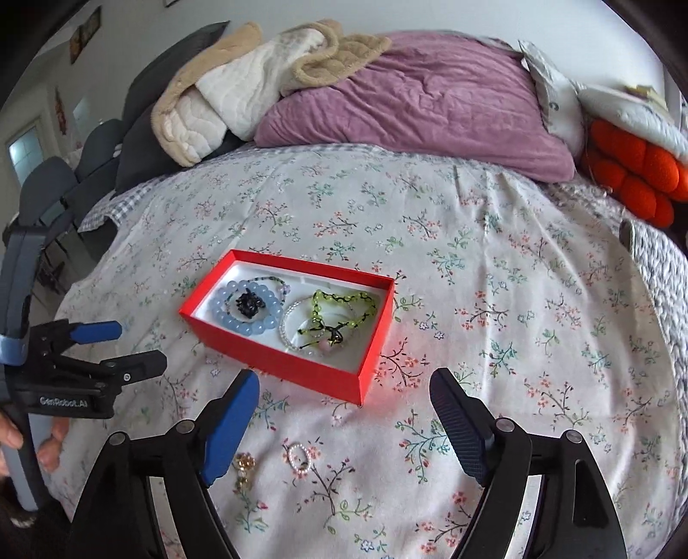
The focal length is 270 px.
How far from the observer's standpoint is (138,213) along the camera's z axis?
0.53m

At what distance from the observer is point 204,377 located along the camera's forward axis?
0.727 feet

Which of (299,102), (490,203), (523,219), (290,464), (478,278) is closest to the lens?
(290,464)

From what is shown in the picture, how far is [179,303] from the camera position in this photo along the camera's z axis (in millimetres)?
286

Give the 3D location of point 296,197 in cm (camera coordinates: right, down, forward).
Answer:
(-7.6, -16.5, 38.4)

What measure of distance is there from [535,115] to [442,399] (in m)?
0.73

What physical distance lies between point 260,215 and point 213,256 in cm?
9.7

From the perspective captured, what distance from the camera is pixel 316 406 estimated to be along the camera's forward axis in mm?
200

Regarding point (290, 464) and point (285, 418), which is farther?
point (285, 418)

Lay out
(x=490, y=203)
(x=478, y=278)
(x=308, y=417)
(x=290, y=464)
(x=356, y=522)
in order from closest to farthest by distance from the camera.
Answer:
(x=356, y=522), (x=290, y=464), (x=308, y=417), (x=478, y=278), (x=490, y=203)

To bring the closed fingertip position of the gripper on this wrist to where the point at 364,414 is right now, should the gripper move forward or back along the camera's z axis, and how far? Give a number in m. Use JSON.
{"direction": "forward", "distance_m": 0.064}

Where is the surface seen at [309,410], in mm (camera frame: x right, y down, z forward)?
(-28, 85, 198)

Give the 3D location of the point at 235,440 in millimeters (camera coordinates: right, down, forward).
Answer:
(-39, 49, 80)

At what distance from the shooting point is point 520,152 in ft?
1.39

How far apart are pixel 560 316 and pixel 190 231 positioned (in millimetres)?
549

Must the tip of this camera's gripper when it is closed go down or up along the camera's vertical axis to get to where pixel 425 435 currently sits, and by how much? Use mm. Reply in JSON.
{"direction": "down", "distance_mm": 64}

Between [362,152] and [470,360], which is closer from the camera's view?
[470,360]

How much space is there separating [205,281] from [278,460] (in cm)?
18.0

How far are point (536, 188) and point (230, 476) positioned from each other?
687 millimetres

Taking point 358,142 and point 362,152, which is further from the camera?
point 358,142

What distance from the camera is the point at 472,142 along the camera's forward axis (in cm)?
45.1

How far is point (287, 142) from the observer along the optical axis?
0.57 meters

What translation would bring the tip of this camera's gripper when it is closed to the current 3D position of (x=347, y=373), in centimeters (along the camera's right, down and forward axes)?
(0.0, 0.8, 3.5)

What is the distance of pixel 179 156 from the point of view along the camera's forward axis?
0.56 meters

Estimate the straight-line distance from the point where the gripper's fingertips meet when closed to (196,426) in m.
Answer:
0.08

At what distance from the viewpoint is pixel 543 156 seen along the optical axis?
0.41 metres

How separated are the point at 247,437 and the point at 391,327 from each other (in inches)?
6.42
